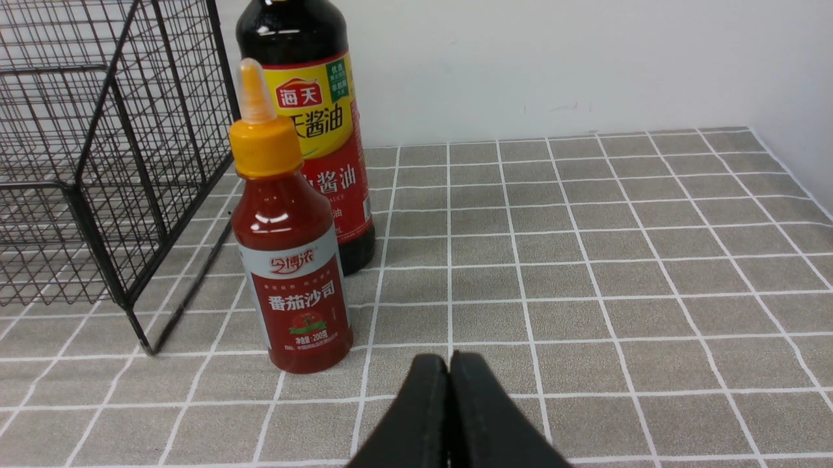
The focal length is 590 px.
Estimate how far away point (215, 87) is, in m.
0.550
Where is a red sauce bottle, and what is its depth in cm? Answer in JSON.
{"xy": [282, 218], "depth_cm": 28.8}
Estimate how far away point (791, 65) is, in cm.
55.9
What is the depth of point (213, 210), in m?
0.518
